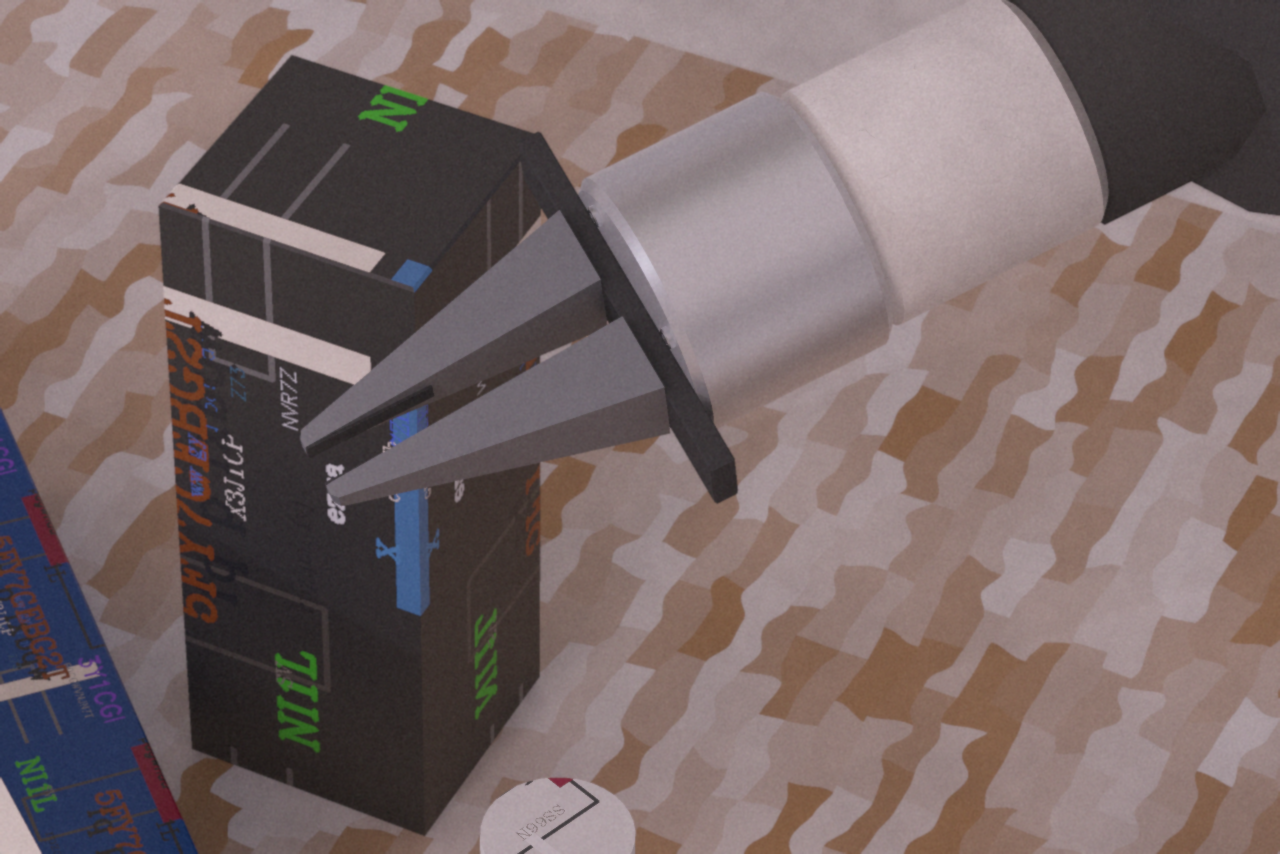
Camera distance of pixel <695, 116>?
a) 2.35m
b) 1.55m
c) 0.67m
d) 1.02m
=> b
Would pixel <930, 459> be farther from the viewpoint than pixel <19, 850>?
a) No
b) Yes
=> b
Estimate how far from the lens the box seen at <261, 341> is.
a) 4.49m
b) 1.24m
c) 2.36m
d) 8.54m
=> b
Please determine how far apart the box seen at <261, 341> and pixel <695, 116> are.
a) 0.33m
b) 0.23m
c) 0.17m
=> a
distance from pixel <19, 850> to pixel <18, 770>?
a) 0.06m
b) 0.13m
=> b
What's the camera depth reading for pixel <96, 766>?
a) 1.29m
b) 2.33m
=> a
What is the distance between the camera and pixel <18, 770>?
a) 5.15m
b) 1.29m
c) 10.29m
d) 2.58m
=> b
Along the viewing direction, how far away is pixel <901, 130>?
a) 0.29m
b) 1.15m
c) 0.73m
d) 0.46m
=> b
